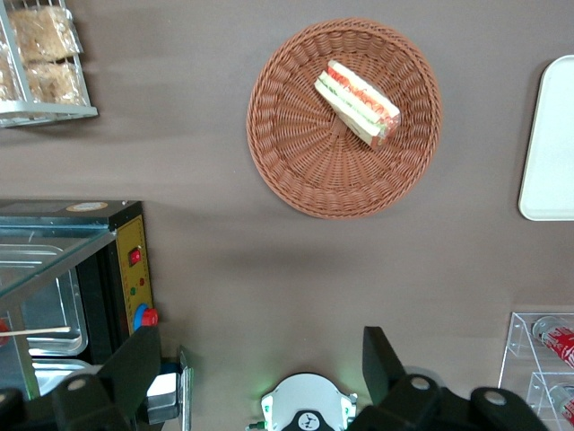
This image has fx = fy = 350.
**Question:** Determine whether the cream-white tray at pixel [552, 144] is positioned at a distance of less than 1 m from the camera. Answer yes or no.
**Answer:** Yes.

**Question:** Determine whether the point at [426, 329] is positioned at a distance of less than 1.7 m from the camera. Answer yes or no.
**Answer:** Yes.

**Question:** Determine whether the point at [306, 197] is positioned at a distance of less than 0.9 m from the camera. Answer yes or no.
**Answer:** Yes.

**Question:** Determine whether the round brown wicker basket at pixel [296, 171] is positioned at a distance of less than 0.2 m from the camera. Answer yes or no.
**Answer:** No.

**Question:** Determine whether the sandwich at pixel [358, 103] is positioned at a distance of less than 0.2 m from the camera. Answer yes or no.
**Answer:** No.

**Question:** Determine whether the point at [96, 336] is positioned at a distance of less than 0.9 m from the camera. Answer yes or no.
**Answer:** Yes.

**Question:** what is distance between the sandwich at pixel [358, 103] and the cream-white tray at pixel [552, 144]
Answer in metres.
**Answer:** Roughly 0.363 m.

